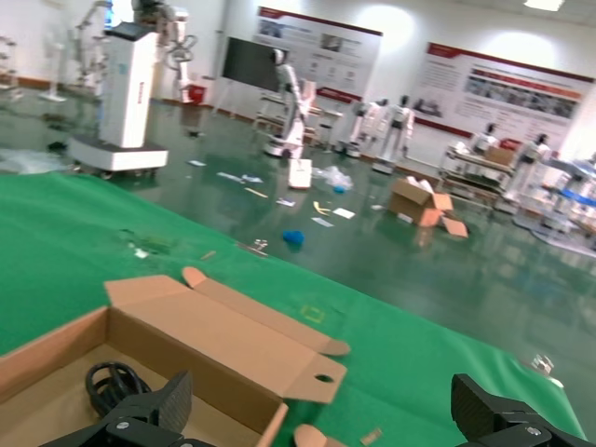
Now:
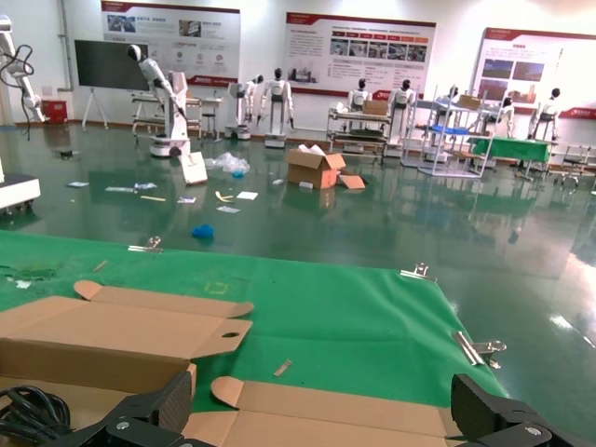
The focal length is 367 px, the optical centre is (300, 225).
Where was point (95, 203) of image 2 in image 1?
[204, 183]
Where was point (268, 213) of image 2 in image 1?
[356, 235]
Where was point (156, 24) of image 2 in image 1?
[301, 34]
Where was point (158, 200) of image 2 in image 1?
[260, 196]
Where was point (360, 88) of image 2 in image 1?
[487, 133]
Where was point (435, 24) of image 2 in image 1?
[592, 80]
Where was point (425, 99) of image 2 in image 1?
[560, 158]
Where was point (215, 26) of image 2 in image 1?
[356, 44]
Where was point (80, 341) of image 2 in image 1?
[181, 336]
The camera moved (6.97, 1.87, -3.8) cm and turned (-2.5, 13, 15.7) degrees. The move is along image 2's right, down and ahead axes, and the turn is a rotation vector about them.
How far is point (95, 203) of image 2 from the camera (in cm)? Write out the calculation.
Same point in image 1: (204, 183)
Lens distortion: small
Without the rotation = (204, 183) rotated by (2.5, -13, -15.7) degrees = (97, 205)
Disparity in x = 97 - 95 = 2 px, too small to triangulate
Depth by eye ≈ 326.2 cm
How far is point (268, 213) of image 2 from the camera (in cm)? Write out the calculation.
Same point in image 1: (356, 235)
Lens distortion: small
Without the rotation = (356, 235) rotated by (2.5, -13, -15.7) degrees = (272, 215)
Disparity in x = 272 - 268 = 4 px, too small to triangulate
Depth by eye ≈ 343.6 cm
